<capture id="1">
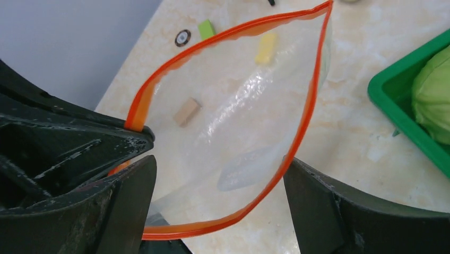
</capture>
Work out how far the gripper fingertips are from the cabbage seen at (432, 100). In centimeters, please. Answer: Approx. 18.4 centimeters
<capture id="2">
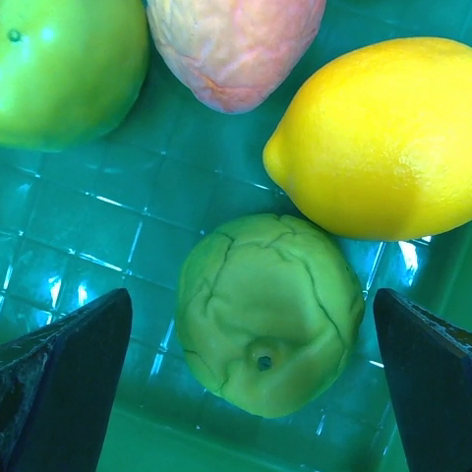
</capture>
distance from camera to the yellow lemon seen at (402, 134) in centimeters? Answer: Approx. 12.2 centimeters
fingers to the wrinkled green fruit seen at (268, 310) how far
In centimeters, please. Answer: Approx. 2.7 centimeters
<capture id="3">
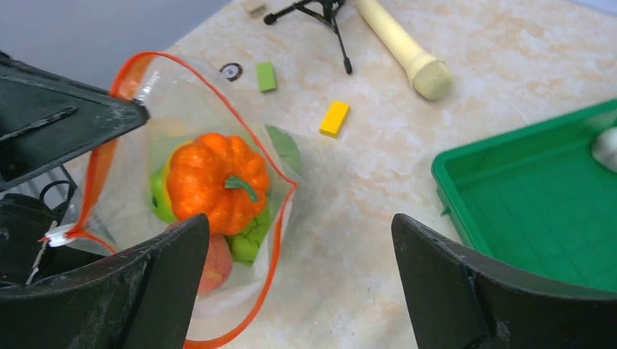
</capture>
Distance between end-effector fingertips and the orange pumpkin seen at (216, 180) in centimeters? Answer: Approx. 10.8 centimeters
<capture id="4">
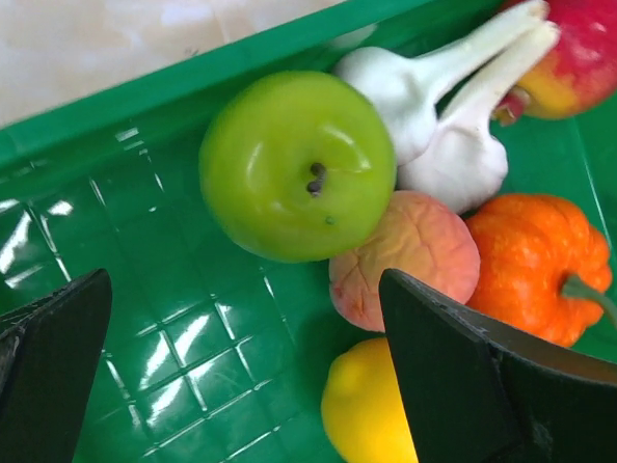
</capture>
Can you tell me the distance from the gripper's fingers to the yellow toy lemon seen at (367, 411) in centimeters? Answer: Approx. 9.0 centimeters
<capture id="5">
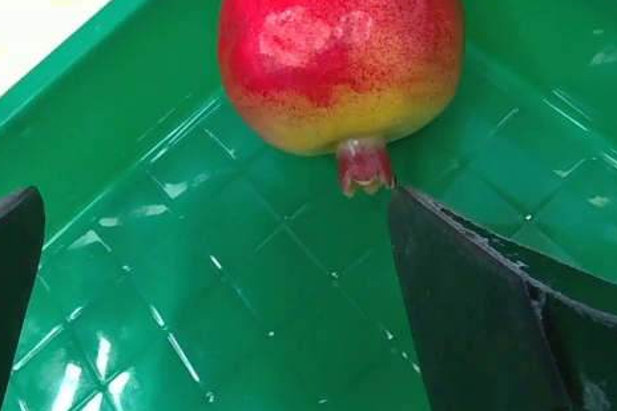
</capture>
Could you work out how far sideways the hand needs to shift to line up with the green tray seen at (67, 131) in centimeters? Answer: Left: 5.1 centimeters
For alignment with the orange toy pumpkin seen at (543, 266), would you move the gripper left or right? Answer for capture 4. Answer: Right
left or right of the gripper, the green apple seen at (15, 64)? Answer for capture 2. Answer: Left
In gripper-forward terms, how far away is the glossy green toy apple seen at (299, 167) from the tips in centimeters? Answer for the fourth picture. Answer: Approx. 3.1 centimeters
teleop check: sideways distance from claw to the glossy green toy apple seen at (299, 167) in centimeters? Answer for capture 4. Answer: Right: 1.9 centimeters
